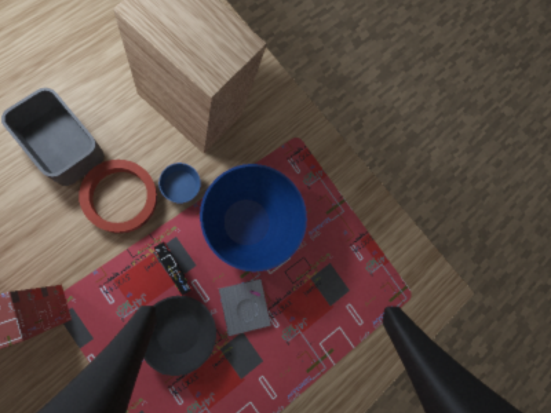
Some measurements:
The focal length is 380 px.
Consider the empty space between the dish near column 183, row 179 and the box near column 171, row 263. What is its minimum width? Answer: About 2.2 in
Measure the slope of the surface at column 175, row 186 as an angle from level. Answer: About 0°
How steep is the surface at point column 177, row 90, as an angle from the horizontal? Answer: About 90°
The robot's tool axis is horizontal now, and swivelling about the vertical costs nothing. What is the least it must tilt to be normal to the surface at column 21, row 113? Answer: About 1°
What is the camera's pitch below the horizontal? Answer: About 74°
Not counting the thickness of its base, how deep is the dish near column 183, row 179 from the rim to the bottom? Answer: About 0.9 in
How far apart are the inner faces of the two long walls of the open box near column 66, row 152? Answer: About 2.7 in
